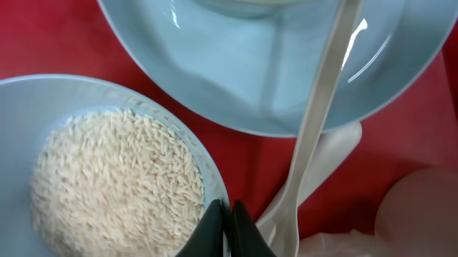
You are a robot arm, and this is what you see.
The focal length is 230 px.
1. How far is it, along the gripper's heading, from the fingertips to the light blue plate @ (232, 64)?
In the gripper's forward direction, the gap from the tips to the light blue plate @ (232, 64) measures 56mm.
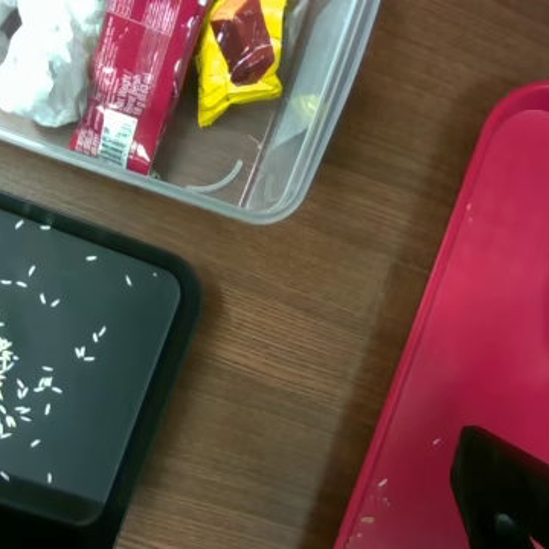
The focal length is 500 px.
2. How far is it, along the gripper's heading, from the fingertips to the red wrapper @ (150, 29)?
In the gripper's forward direction, the gap from the tips to the red wrapper @ (150, 29) measures 206mm.
